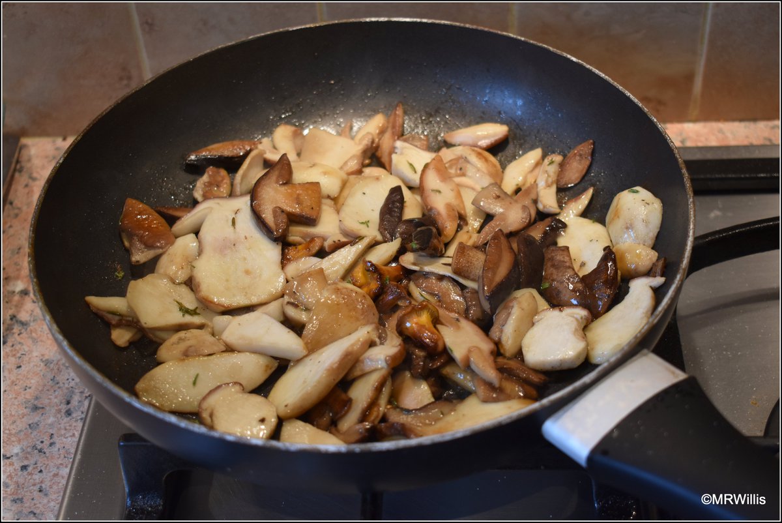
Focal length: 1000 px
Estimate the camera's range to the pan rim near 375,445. 34.5 cm
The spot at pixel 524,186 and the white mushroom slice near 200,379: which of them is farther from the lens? the spot at pixel 524,186
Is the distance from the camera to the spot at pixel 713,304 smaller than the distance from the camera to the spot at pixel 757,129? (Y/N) Y
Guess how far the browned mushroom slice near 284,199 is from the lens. 47.0 cm
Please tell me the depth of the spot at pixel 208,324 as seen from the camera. 44.2 cm
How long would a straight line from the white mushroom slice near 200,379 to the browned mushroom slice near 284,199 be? 10.3 cm
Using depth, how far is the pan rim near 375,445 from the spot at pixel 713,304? 21.2 cm
